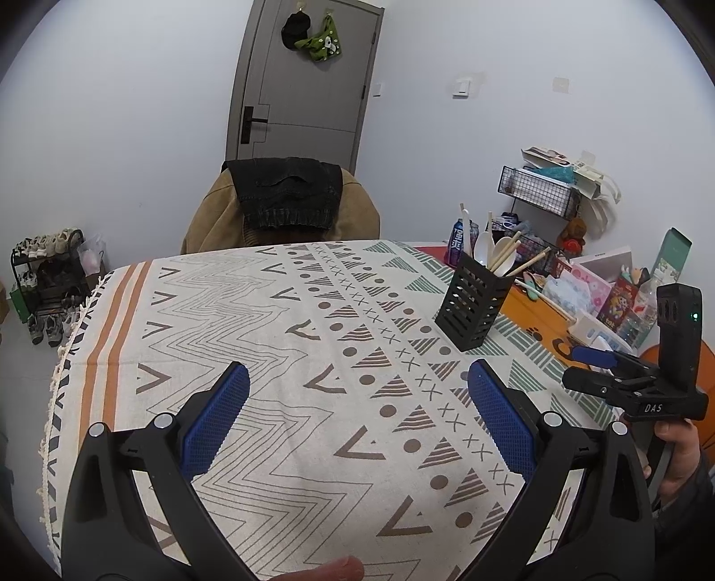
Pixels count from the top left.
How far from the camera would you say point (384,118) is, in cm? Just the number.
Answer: 146.3
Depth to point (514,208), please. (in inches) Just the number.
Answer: 34.9
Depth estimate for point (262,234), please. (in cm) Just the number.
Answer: 64.7
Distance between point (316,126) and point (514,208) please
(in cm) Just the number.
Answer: 130.6
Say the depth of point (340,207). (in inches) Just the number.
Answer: 28.0
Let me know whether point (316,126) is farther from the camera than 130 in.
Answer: No
